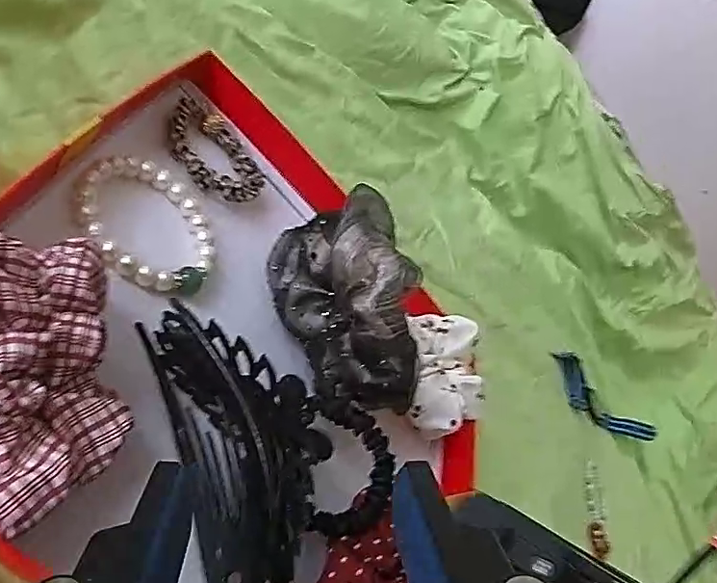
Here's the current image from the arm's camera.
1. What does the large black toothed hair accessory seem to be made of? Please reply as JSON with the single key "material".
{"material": "plastic"}
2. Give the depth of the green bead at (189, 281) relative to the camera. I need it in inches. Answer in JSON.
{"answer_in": 9.4}
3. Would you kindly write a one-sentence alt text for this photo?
An assortment of hair accessories and bracelets lies in a shallow box on a wrinkled cloth, seen from above a gripper.
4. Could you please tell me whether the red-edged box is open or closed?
Open
